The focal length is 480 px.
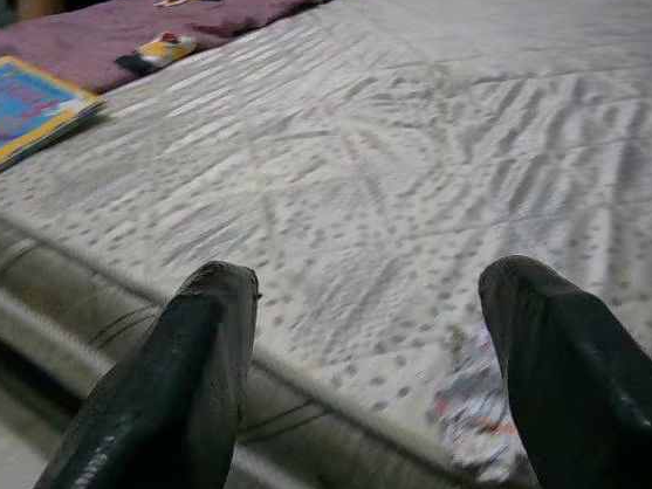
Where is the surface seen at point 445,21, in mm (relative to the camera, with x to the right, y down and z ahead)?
(216, -405, 858)

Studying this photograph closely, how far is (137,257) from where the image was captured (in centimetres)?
38.3

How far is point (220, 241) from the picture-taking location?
0.391 metres

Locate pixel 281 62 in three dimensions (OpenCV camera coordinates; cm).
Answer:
(-6.9, -27.9, 73.3)

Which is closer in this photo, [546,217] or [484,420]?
[484,420]

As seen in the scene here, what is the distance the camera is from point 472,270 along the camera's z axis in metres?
0.346

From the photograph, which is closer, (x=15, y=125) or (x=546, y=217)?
(x=546, y=217)

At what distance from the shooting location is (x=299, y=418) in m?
0.277

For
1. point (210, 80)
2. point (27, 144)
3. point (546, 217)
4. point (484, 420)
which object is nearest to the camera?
point (484, 420)

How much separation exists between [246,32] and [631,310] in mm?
784

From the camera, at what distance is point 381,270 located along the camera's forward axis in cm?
35.2

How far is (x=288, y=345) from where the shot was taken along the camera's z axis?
0.304 m

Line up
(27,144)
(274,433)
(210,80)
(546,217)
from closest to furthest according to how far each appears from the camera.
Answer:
(274,433) < (546,217) < (27,144) < (210,80)

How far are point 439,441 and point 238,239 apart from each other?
0.729 feet

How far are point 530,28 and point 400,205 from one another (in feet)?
1.936

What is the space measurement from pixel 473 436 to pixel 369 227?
0.197 meters

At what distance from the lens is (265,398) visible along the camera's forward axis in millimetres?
288

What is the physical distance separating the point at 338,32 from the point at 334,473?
0.758 m

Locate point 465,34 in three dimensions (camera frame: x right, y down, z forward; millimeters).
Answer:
(234, -353, 793)

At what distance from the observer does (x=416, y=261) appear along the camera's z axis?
1.174 feet

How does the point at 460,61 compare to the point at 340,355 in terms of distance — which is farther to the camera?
the point at 460,61

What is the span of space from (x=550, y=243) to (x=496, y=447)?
19.2 centimetres

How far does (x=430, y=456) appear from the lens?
0.244 m
